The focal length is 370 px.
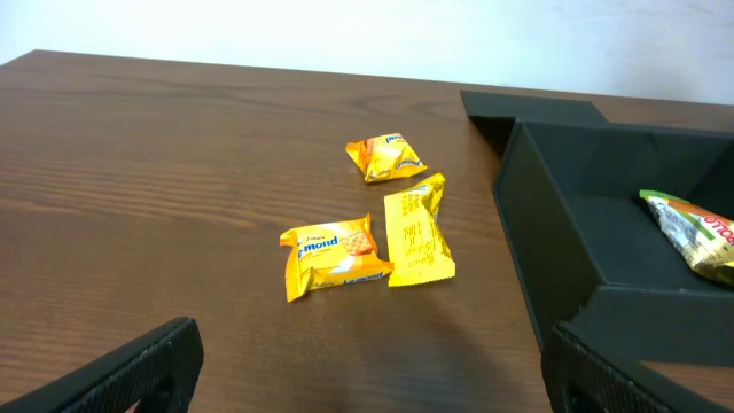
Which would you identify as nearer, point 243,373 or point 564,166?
point 243,373

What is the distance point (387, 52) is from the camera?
580 mm

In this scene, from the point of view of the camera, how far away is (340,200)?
362mm

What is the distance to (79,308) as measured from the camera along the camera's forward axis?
259 millimetres

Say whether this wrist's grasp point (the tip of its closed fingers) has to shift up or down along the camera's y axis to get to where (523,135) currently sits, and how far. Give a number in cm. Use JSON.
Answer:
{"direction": "up", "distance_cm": 9.6}

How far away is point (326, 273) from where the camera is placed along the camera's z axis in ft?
0.890

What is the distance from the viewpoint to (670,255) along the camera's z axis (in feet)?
1.071

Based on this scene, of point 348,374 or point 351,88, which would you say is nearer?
point 348,374

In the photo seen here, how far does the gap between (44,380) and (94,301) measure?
0.056 m

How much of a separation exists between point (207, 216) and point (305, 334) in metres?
0.152

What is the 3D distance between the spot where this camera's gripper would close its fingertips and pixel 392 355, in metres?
0.166

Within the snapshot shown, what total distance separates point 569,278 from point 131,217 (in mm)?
352

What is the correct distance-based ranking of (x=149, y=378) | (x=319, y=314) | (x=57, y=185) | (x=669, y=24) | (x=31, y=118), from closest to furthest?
(x=149, y=378), (x=319, y=314), (x=57, y=185), (x=31, y=118), (x=669, y=24)

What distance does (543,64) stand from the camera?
583 millimetres

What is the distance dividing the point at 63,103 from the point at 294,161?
1.072 feet

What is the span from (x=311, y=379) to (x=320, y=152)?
0.255m

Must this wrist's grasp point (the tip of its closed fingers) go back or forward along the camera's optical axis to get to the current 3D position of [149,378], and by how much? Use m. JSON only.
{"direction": "back", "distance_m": 0.021}

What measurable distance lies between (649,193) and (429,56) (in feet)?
1.190

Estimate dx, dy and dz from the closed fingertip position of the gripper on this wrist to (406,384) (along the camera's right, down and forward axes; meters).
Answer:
(0.024, 0.078, 0.138)

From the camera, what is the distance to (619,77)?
0.591 meters

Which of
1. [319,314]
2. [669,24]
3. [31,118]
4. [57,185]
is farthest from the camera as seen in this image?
[669,24]

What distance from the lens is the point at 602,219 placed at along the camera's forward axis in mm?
356

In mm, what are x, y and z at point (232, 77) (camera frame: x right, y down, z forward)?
(-207, -196, 559)

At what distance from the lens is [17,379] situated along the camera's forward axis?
0.222 metres

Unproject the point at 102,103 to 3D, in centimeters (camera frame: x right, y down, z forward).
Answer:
(-34.5, -13.4, 47.7)

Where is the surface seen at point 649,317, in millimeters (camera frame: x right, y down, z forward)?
(164, 64, 216)

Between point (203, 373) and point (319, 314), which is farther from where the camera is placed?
point (319, 314)
